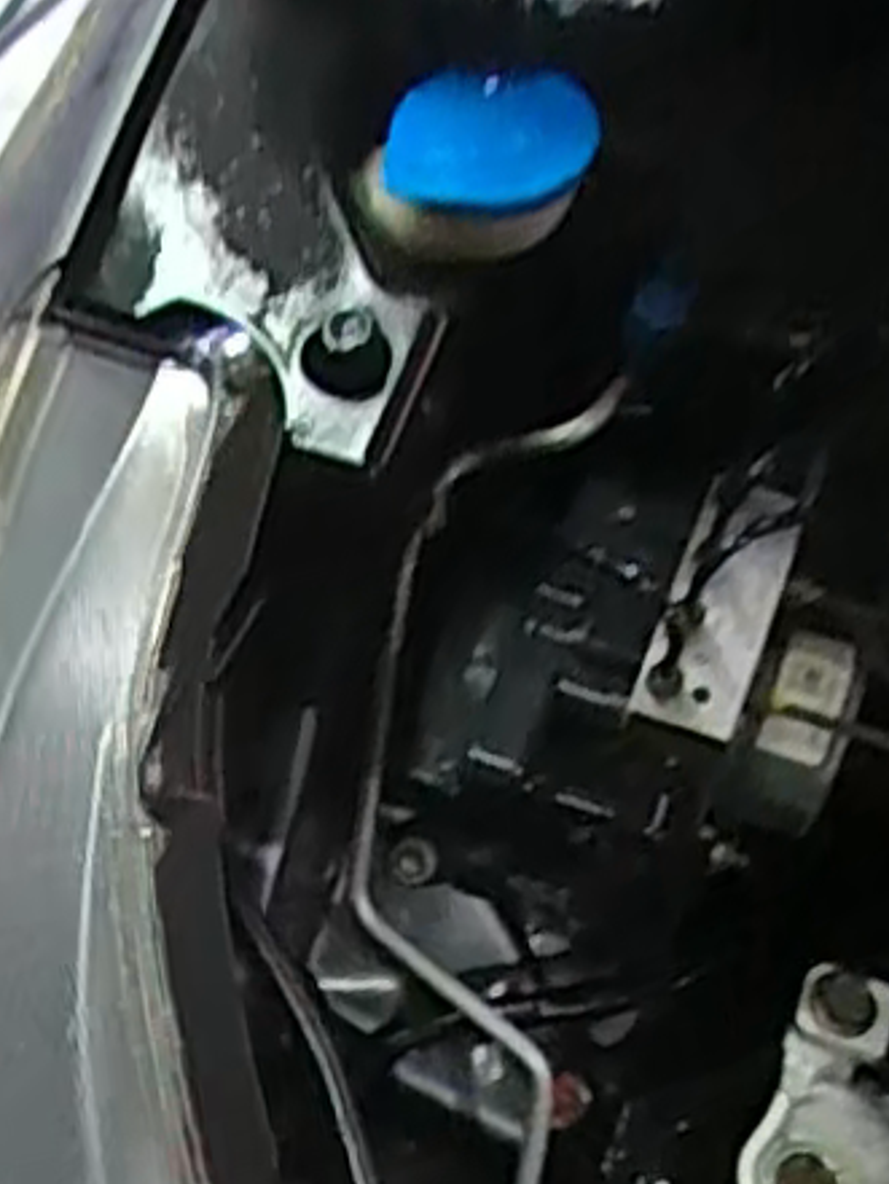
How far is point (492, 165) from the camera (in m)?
0.471
